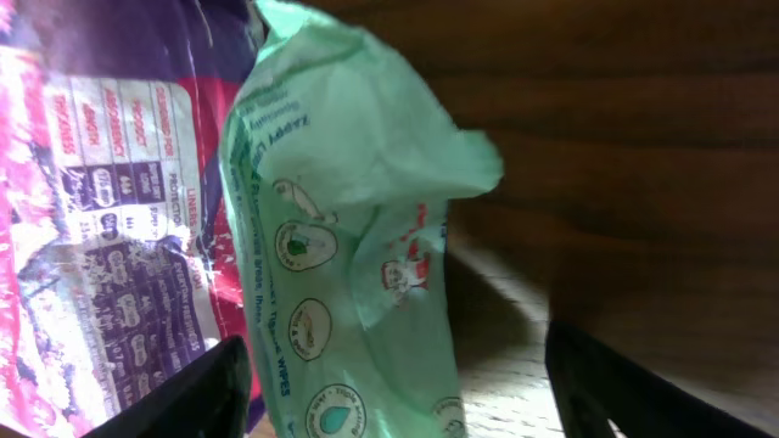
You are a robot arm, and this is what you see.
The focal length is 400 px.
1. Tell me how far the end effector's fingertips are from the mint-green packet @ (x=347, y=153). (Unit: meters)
0.054
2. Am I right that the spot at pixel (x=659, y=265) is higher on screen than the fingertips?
yes
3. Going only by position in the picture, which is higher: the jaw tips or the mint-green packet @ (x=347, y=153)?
the mint-green packet @ (x=347, y=153)
